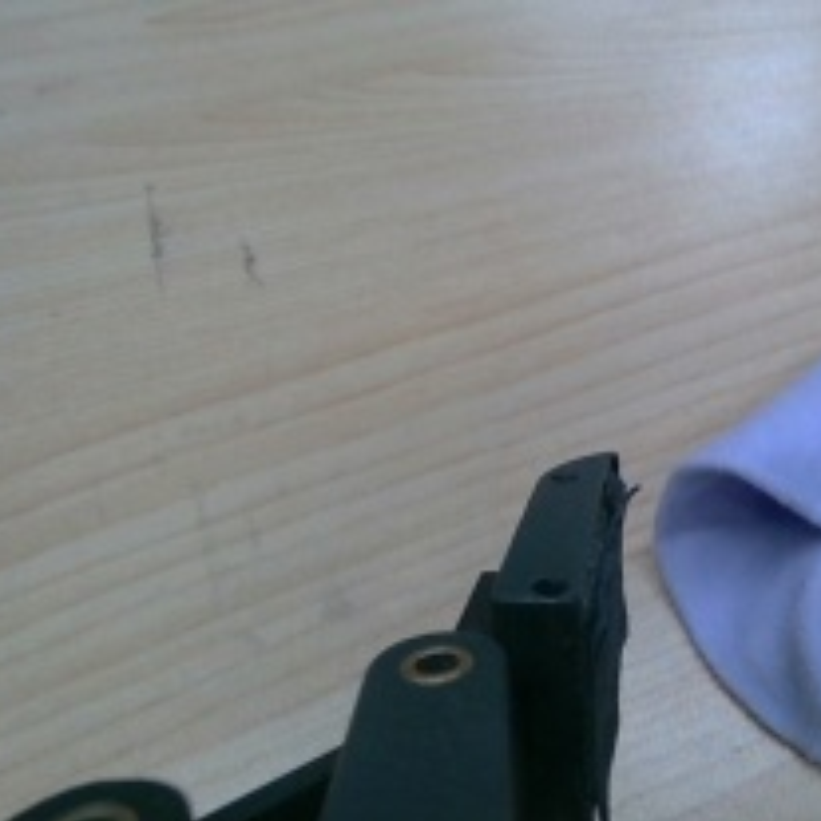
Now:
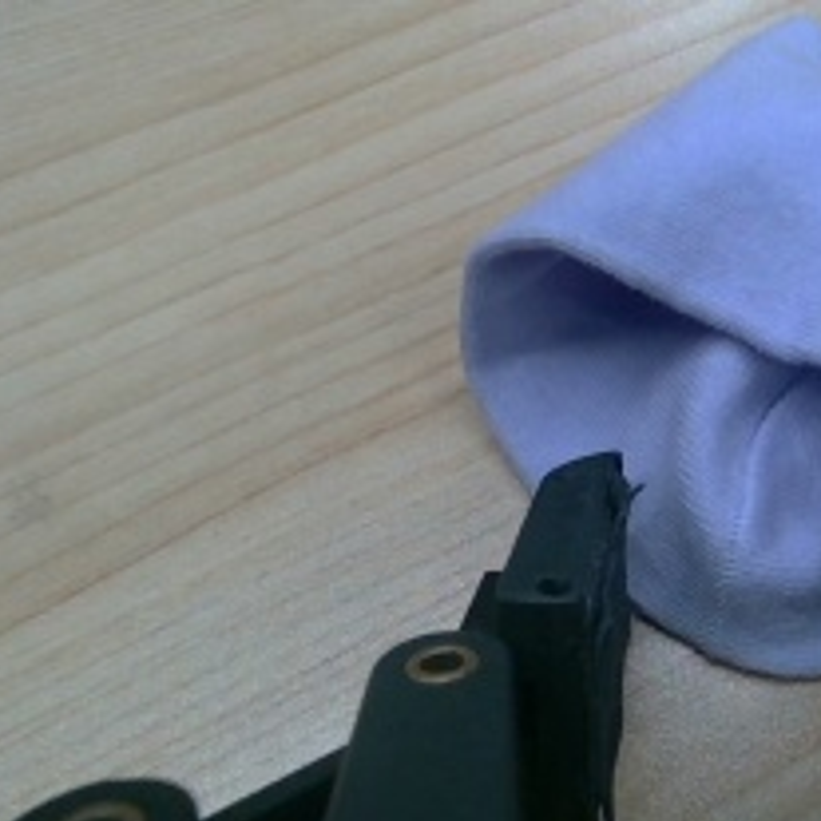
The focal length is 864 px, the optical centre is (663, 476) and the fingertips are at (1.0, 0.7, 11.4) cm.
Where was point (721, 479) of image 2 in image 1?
out of view
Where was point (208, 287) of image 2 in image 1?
[459, 461]
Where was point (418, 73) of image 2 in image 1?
[605, 316]
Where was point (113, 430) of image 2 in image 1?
[393, 559]
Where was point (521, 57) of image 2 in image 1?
[677, 310]
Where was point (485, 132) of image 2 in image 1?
[654, 365]
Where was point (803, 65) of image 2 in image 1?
out of view
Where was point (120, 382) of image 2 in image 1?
[398, 525]
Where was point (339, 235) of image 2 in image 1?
[551, 431]
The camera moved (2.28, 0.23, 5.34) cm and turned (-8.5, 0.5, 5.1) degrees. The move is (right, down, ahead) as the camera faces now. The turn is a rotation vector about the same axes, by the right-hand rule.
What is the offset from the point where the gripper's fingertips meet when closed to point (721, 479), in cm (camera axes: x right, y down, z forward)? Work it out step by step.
Same point in image 1: out of view, so can't triangulate
Estimated depth ≈ 9.1 cm
Right of the camera = (x - centre x) × depth / focal length = (721 - 663) × 9.1 / 864 = 0.6 cm
Down from the camera = (y - centre y) × depth / focal length = (479 - 476) × 9.1 / 864 = 0.0 cm
Offset = (right, down, depth) - fingertips = (0.6, 0.0, 9.1) - (1.0, 0.7, 11.4) = (-0.4, -0.7, -2.3) cm
Is that point where the fingertips would close? maybe
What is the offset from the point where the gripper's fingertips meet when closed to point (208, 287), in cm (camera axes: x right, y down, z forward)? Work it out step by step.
Same point in image 1: (459, 461)
Lens distortion: small
Corrected for the turn = (459, 461) rotated by (8.5, -0.5, -5.1) degrees = (442, 350)
Parallax in x = 442 - 208 = 234 px
Pixels from centre = 442 - 663 = -221 px
Depth = (focal length × move right - pixels from centre × move ahead) / parallax = (864 × 2.28 - (-221) × 5.34) / 234 = (1969.92 - (-1180.14)) / 234 = 3150.06 / 234 = 13.5 cm
Right of the camera = (x - centre x) × depth / focal length = (208 - 663) × 13.5 / 864 = -7.1 cm
Down from the camera = (y - centre y) × depth / focal length = (287 - 476) × 13.5 / 864 = -3.0 cm
Offset = (right, down, depth) - fingertips = (-7.1, -3.0, 13.5) - (1.0, 0.7, 11.4) = (-8.1, -3.7, 2.1) cm
Is that point where the fingertips would close? no
